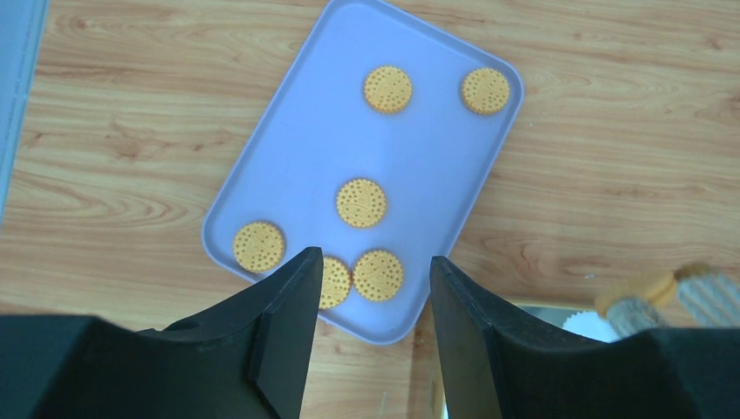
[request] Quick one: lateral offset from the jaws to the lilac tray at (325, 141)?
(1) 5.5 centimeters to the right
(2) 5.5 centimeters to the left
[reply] 2
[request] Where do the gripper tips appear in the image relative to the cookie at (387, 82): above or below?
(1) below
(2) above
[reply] 1
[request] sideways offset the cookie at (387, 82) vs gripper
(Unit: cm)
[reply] 0.6 centimeters to the right
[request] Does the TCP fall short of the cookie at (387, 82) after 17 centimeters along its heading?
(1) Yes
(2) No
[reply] 1
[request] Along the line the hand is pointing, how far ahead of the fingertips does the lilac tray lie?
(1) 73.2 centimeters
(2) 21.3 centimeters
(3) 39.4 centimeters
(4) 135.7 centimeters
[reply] 2
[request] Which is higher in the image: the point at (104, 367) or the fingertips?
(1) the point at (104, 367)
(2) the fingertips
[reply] 2
